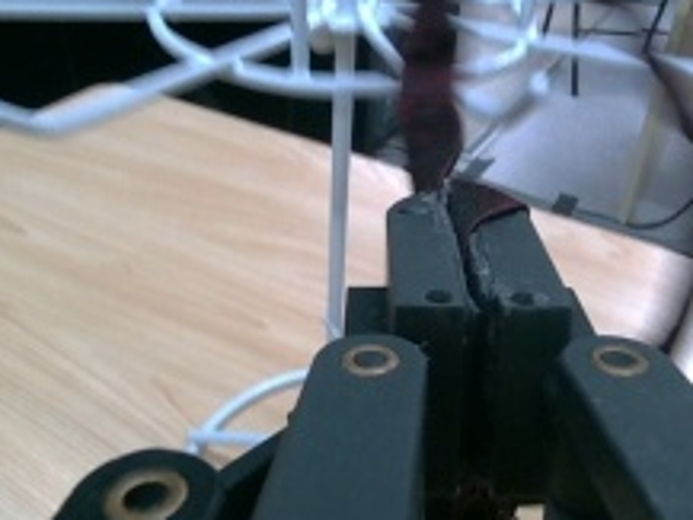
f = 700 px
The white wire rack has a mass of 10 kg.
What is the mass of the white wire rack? The white wire rack has a mass of 10 kg.
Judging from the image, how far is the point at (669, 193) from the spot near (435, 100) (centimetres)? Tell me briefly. Estimated: 190.3 centimeters.
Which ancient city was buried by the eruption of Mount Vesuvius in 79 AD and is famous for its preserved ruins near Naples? The city was Pompeii.
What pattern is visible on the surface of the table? Light wood grain
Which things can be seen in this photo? The photo shows a black gripper, a dark reddish strip of material, a white wire rack, a wooden table and a grey floor.
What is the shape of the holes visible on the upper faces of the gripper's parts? The holes are round.
